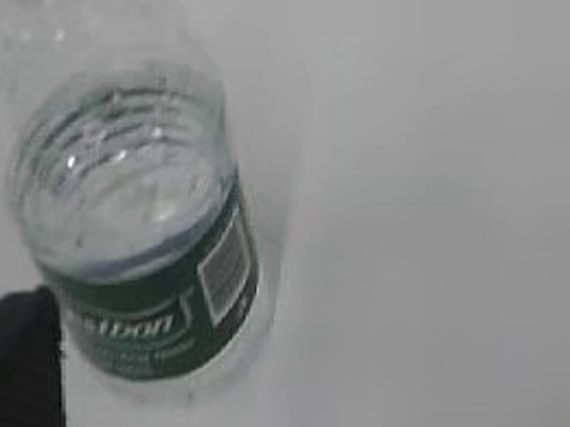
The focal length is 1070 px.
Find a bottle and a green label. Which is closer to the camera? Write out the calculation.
Bottle: pixel (101, 90), depth: about 24.3 cm
Green label: pixel (145, 327), depth: about 28.1 cm
Depths: 24.3 < 28.1
Closer to the camera: bottle
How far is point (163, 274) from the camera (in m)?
0.27
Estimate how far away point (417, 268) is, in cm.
35.2
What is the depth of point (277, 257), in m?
0.36
